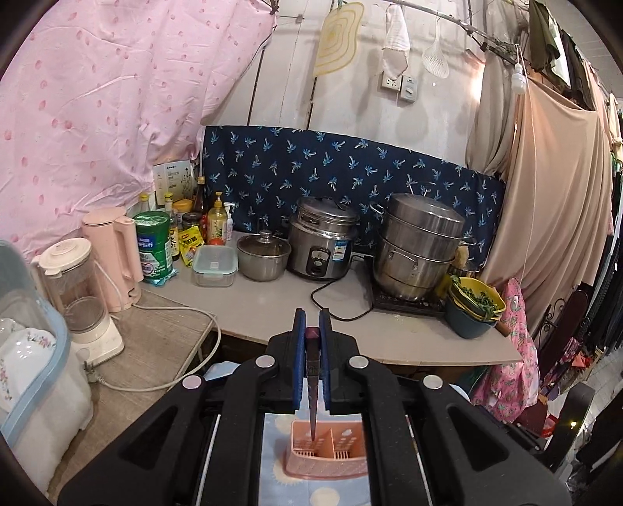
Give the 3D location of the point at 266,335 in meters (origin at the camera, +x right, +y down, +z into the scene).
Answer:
(-0.115, 0.210, 0.575)

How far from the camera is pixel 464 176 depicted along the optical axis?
89.6 centimetres

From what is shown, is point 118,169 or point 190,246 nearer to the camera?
point 118,169

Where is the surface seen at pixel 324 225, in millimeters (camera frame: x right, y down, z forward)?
(39, -86, 770)

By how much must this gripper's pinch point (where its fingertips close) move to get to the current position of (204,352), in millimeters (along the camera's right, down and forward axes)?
(-263, 209, 373)

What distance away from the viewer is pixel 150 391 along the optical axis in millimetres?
313

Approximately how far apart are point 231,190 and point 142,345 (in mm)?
825

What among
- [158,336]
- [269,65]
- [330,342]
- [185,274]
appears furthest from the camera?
[269,65]

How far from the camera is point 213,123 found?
978 millimetres

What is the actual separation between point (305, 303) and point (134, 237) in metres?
0.52

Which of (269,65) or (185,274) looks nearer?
(185,274)

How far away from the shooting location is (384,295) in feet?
2.51

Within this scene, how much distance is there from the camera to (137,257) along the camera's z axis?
44.0 centimetres

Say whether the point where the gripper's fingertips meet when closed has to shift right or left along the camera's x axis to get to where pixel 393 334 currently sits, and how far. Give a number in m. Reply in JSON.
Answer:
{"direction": "right", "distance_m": 0.241}

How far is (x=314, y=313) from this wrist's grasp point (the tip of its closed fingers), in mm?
581

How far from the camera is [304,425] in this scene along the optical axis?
28.2 cm

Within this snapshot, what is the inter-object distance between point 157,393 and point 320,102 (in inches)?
46.22

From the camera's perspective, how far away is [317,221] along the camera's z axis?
0.77 meters

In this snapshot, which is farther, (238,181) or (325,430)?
(238,181)

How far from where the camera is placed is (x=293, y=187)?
1.00m

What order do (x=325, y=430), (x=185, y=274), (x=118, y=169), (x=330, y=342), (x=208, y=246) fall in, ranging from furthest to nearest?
(x=208, y=246), (x=185, y=274), (x=118, y=169), (x=325, y=430), (x=330, y=342)

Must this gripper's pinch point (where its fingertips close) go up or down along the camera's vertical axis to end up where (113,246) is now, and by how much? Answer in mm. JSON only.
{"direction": "up", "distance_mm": 47}

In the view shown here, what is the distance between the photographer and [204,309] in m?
0.60

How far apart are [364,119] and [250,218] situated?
714 millimetres

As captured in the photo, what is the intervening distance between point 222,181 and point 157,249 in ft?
1.79

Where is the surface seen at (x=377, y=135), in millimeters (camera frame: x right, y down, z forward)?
(298, -537, 976)

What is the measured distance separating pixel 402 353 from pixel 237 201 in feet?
3.08
